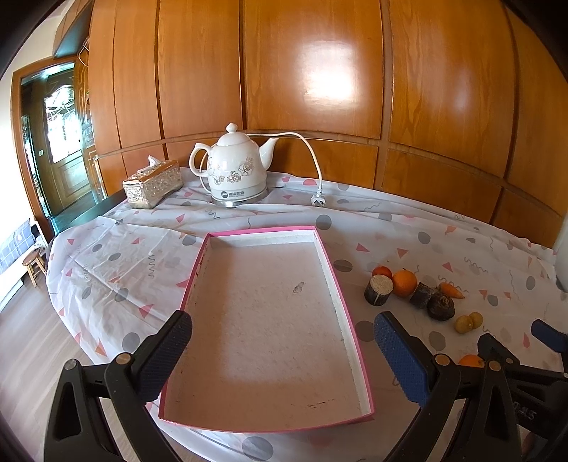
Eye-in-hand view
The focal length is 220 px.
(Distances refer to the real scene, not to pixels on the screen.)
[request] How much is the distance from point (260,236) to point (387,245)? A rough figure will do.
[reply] About 9 inches.
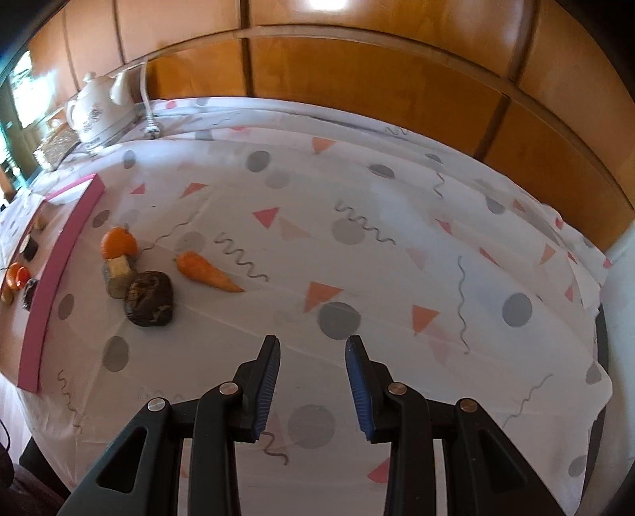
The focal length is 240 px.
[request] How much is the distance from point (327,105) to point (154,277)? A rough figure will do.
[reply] About 13 inches.
